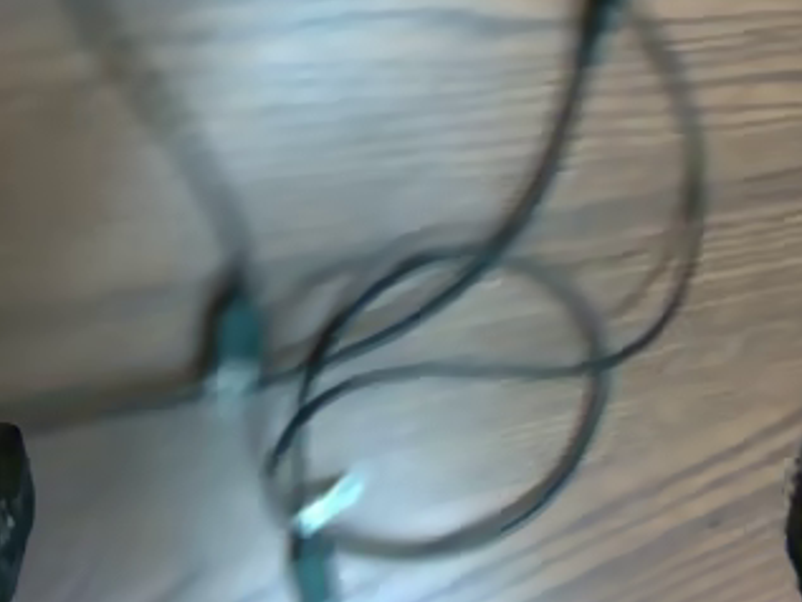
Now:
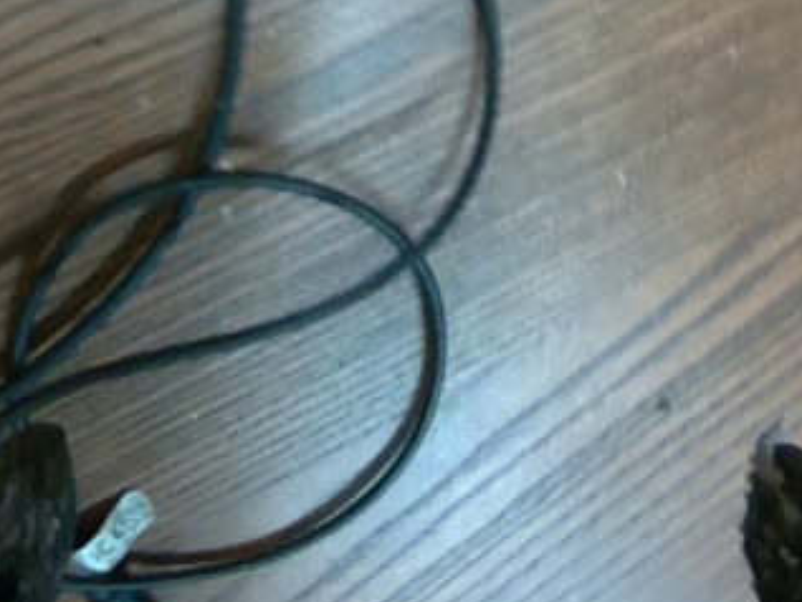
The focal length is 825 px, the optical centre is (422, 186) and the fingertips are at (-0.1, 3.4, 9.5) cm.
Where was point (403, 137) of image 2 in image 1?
[612, 273]
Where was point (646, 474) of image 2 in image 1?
[688, 576]
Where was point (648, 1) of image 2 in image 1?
[783, 231]
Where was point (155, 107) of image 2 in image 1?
[479, 201]
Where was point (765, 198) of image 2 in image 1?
out of view
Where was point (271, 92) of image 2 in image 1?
[551, 215]
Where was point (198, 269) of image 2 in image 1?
[464, 321]
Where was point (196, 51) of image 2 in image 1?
[517, 173]
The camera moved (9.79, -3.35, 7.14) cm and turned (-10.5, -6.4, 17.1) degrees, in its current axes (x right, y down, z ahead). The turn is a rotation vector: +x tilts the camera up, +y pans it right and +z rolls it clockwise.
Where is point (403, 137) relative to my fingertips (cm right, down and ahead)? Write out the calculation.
In image 1: (612, 273)
Lens distortion: small
Corrected for the turn = (612, 273) rotated by (10.5, 6.4, -17.1) degrees = (707, 48)
Shift in x = 707 − 403 = 304 px
Pixels from centre = 707 − 422 = 285 px
Depth = (focal length × move right − pixels from centre × move ahead) / shift = (825 × 9.79 − 285 × 7.14) / 304 = (8076.75 − 2034.9) / 304 = 6041.85 / 304 = 19.9 cm
Right of the camera = (x − centre x) × depth / focal length = (403 − 422) × 19.9 / 825 = -0.5 cm
Down from the camera = (y − centre y) × depth / focal length = (137 − 186) × 19.9 / 825 = -1.2 cm
From the fingertips = (right, down, depth) − fingertips = (-0.5, -1.2, 19.9) − (-0.1, 3.4, 9.5) = (-0.4, -4.6, 10.4) cm
Between the fingers? no
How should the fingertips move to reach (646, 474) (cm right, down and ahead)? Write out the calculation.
In image 1: (688, 576)
Lens distortion: small
Corrected for the turn = (688, 576) rotated by (10.5, 6.4, -17.1) degrees = (856, 315)
Shift in x = 856 − 646 = 210 px
Pixels from centre = 856 − 422 = 434 px
Depth = (focal length × move right − pixels from centre × move ahead) / shift = (825 × 9.79 − 434 × 7.14) / 210 = (8076.75 − 3098.76) / 210 = 4977.99 / 210 = 23.7 cm
Right of the camera = (x − centre x) × depth / focal length = (646 − 422) × 23.7 / 825 = 6.4 cm
Down from the camera = (y − centre y) × depth / focal length = (474 − 186) × 23.7 / 825 = 8.3 cm
From the fingertips = (right, down, depth) − fingertips = (6.4, 8.3, 23.7) − (-0.1, 3.4, 9.5) = (6.5, 4.9, 14.2) cm
Between the fingers? no
